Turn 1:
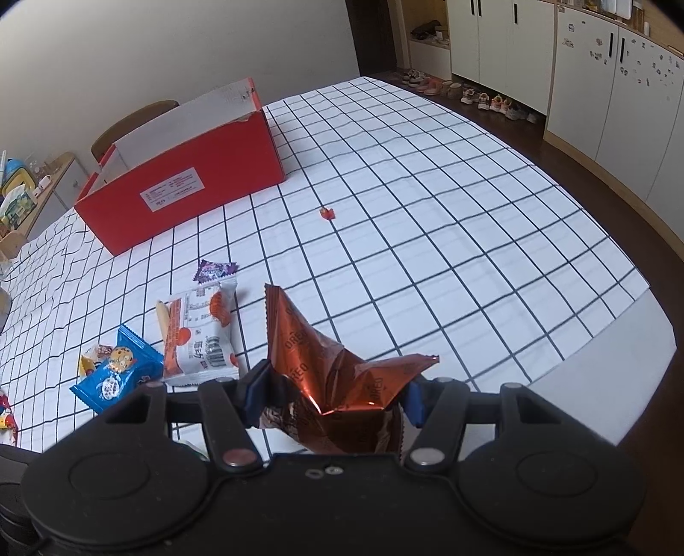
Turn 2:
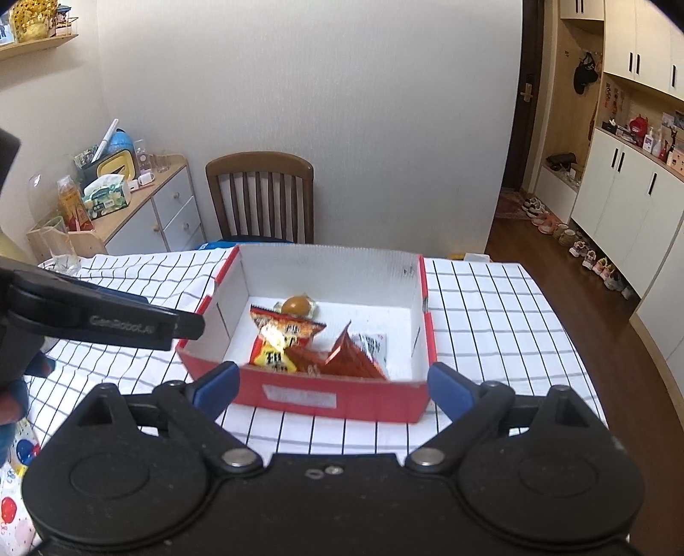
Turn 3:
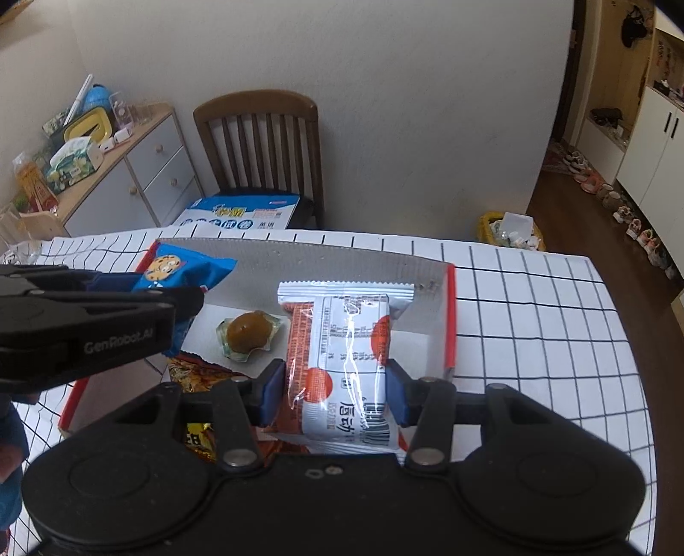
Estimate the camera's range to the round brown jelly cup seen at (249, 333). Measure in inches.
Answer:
11.5in.
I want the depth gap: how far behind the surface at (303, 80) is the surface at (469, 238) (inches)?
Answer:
16.6in.
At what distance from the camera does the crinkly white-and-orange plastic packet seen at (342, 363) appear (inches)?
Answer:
5.2in.
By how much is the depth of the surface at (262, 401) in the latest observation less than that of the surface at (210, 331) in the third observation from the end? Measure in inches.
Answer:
5.5in.
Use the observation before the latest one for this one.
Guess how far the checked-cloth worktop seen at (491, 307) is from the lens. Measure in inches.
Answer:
19.5in.
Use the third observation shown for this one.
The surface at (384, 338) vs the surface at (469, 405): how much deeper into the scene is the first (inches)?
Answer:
2.2in.
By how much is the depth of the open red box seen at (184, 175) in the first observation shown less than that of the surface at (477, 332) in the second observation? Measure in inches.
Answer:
5.0in.
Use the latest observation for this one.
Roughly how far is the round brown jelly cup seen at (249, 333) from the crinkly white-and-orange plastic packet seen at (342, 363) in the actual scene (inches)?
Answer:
7.2in.
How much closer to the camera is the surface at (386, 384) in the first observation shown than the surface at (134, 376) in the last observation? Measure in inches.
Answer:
5.5in.
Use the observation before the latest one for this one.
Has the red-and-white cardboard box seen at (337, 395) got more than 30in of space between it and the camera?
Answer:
No.
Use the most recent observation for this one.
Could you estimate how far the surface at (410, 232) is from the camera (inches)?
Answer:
48.0in.
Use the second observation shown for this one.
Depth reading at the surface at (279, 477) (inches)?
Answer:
2.0in.
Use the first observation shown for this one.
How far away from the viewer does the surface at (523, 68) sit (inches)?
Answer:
54.0in.
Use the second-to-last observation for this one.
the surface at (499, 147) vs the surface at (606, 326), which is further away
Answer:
The surface at (606, 326).
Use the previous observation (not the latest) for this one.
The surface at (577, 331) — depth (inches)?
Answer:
53.8in.
